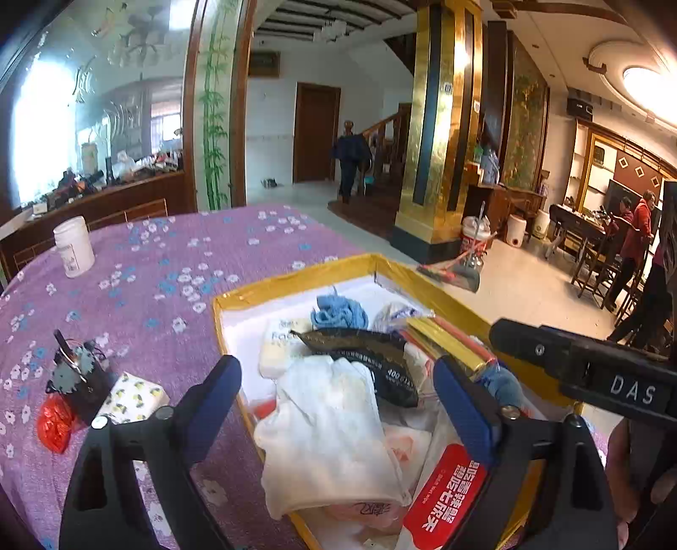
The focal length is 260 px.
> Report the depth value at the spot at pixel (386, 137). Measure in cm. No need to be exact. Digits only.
324
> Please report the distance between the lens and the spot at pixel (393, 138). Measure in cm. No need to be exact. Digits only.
318
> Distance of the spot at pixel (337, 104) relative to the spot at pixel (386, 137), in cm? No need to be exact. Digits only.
201
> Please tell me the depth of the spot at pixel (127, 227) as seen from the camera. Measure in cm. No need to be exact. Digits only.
48
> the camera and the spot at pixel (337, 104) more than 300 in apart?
no
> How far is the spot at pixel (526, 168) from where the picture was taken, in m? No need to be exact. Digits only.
3.01
